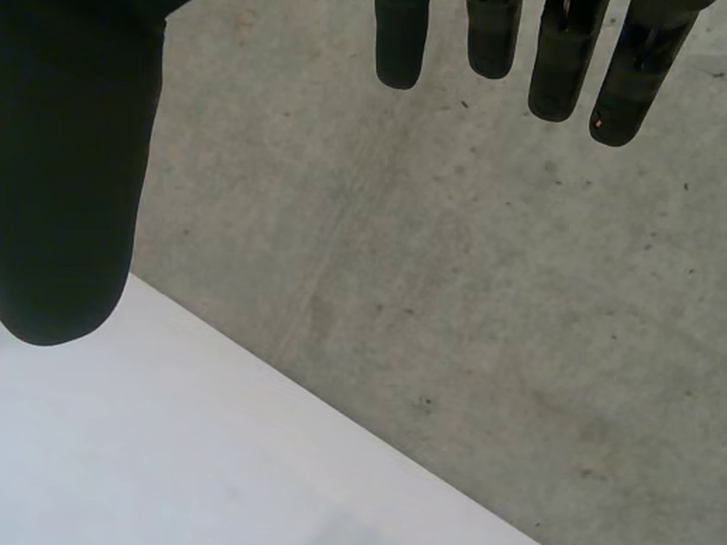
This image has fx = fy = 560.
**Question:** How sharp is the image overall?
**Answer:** The image is somewhat soft and lacks fine detail.

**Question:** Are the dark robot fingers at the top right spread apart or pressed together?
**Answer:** The fingers are spread apart, with visible gaps between them.

**Question:** Tell me how far into the scene the spot at pixel (388,310) sits, measured from the camera.
**Answer:** about 0.715 m

**Question:** is the spot at pixel (700,521) further away than 0.3 m from cam
Write 1 for yes and 0 for no.
**Answer:** 1

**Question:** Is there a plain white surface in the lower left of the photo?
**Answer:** Yes, a plain white surface fills the lower left of the photo.

**Question:** Checking: how far is the spot at pixel (130,411) from my camera right now?
**Answer:** about 0.551 m

